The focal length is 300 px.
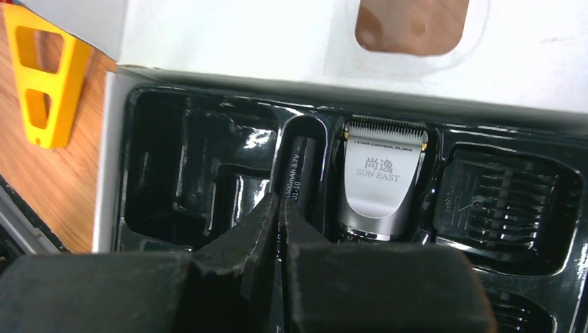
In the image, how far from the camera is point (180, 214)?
0.721ft

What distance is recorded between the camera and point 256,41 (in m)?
0.151

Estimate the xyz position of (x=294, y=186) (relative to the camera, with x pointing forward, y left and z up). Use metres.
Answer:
(0.162, -0.002, -0.012)

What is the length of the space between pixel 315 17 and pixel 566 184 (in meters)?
0.129

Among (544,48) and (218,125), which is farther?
(218,125)

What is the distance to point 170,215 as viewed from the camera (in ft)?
0.708

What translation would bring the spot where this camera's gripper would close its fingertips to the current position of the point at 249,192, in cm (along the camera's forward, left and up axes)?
(5.9, 2.3, -0.1)

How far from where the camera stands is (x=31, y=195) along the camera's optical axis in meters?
0.310

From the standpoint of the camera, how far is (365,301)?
0.030 metres

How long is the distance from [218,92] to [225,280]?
143mm

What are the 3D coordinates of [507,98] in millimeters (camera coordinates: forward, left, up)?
(117, -87, 26)

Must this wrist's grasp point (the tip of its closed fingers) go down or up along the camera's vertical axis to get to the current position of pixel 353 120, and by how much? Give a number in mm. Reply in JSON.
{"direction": "up", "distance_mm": 41}

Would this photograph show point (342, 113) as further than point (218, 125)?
No

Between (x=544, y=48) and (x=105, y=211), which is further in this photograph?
(x=105, y=211)

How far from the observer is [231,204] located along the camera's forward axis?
0.699 feet

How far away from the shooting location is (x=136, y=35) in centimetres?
17.6

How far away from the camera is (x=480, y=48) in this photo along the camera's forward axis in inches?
4.74

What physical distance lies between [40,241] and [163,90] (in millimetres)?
263

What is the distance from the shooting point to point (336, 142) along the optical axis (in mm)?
155

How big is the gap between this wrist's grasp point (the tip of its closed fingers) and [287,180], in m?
0.017

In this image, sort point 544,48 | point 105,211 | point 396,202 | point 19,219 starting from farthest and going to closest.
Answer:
point 19,219
point 105,211
point 396,202
point 544,48

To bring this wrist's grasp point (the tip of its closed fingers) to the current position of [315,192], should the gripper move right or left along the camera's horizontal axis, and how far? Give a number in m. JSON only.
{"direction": "right", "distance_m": 0.019}

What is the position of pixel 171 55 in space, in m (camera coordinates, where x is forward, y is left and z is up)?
(0.168, 0.068, 0.062)

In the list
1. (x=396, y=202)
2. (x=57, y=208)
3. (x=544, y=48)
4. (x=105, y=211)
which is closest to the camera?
(x=544, y=48)

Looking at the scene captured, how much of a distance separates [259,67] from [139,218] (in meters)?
0.132

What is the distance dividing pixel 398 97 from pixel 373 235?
6.9cm

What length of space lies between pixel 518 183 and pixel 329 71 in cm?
9.6
